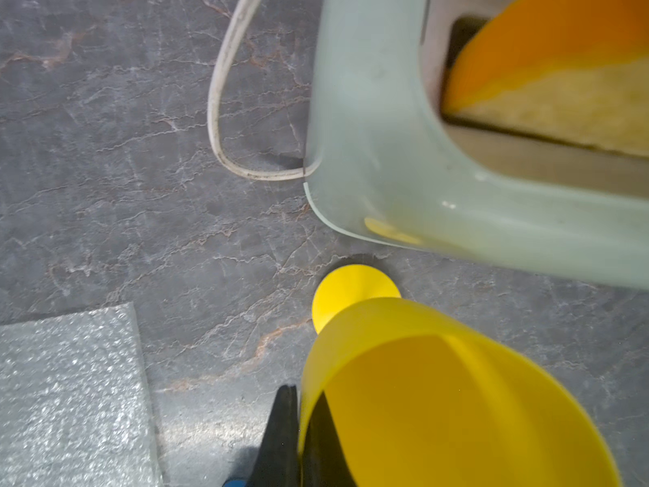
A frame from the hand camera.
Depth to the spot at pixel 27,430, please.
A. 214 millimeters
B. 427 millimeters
A
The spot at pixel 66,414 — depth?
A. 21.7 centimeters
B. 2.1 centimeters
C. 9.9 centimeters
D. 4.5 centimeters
A
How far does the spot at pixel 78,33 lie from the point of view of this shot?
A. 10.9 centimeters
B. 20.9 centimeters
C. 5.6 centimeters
B
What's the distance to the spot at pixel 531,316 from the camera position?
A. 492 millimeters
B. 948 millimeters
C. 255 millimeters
C
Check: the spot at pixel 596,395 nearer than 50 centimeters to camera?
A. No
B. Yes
B
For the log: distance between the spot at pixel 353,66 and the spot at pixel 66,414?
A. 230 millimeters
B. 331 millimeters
B
